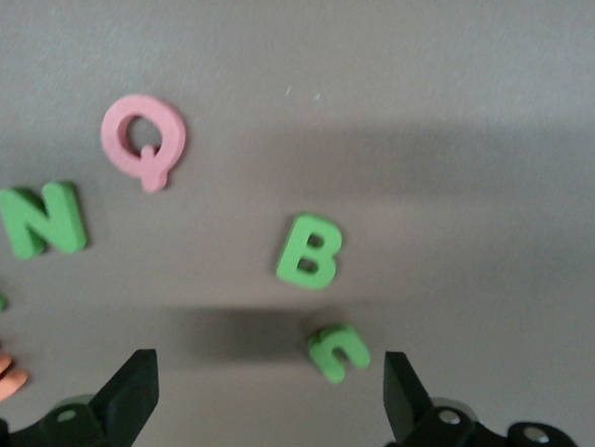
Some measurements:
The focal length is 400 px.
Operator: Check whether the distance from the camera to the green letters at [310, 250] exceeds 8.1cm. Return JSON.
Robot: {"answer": true}
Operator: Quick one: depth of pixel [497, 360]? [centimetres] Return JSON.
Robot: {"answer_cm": 19.9}
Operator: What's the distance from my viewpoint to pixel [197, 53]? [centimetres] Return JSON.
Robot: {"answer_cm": 16.0}
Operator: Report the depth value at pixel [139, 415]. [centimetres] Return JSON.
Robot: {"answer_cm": 13.4}
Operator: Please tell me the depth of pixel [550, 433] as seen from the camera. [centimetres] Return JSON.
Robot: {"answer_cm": 9.5}
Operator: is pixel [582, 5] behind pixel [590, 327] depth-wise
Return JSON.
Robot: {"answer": false}
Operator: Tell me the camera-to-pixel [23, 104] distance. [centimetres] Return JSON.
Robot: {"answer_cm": 16.4}
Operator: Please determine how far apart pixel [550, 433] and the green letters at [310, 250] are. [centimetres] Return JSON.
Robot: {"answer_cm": 10.5}
